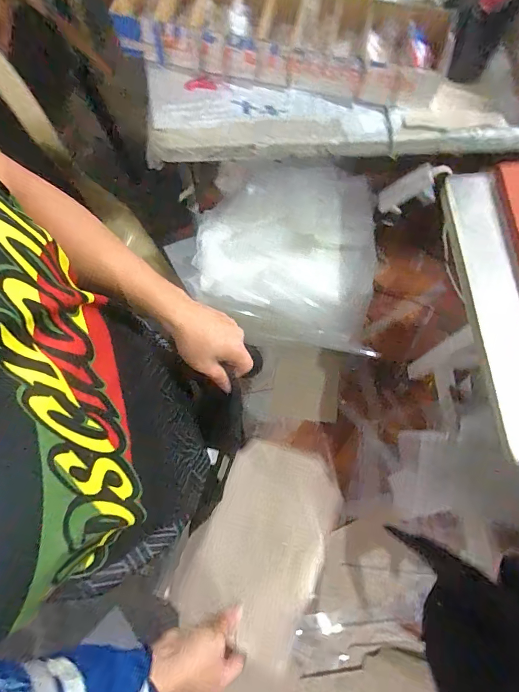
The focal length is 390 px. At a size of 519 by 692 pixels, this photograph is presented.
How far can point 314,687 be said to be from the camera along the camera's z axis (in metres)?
1.12

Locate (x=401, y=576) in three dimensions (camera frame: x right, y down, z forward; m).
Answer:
(0.427, 0.693, 1.188)

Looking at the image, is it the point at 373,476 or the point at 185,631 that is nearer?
the point at 185,631

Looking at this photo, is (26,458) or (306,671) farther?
(306,671)

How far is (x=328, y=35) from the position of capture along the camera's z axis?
789mm

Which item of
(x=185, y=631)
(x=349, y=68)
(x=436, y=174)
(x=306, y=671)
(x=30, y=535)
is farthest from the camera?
(x=306, y=671)

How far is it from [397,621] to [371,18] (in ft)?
4.88

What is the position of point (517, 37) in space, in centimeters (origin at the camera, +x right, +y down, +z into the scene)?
(50.8, -60.7, 77.6)

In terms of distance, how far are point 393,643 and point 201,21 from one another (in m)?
1.61

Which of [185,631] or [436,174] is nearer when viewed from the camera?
[185,631]

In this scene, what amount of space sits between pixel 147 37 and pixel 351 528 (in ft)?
4.55

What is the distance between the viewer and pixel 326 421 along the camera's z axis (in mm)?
1345

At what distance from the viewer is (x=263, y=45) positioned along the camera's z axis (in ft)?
2.40

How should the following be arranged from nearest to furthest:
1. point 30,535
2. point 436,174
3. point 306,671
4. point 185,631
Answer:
point 30,535 → point 185,631 → point 436,174 → point 306,671

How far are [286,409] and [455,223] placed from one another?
91.8 centimetres

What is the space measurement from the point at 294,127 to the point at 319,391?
0.86 metres

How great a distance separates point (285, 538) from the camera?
22.15 inches

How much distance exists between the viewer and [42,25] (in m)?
1.48

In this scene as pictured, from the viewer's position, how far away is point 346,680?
111.3 cm

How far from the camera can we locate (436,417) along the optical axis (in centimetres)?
122.5

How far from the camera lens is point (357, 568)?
123.0cm

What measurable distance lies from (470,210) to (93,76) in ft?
4.85

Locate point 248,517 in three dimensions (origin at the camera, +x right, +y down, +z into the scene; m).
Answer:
(-0.016, 0.257, 0.591)
